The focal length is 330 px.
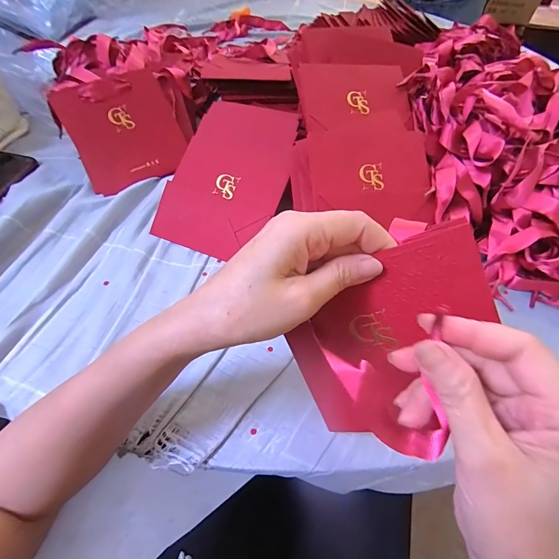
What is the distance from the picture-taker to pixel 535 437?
139mm

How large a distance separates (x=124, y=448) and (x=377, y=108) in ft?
1.493

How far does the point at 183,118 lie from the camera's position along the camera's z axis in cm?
50.3

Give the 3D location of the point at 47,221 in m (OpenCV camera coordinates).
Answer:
(-0.284, -0.071, 0.400)

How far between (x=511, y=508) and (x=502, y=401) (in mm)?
49

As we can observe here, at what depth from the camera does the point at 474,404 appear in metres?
0.144

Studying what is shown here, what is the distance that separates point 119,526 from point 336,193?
1.049 m

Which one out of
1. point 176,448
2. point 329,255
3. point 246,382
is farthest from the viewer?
point 246,382

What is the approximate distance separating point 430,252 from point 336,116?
0.284m

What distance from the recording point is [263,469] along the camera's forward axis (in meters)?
0.262

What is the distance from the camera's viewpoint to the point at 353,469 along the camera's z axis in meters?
0.265

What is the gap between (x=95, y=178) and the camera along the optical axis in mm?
445

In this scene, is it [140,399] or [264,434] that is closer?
[140,399]

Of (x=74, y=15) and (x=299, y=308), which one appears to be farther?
(x=74, y=15)

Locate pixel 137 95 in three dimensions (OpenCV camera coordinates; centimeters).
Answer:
(-19.9, -25.8, 45.7)

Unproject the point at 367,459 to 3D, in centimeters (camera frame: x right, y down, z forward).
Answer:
(7.2, 14.8, 26.8)

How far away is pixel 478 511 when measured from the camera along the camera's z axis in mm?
136

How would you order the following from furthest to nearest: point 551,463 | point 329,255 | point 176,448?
point 176,448
point 329,255
point 551,463

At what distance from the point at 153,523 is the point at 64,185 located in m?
0.924

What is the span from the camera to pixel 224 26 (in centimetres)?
81.7

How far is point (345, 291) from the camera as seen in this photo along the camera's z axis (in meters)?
0.211

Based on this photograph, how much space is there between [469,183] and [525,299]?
0.146 metres

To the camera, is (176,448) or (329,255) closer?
(329,255)
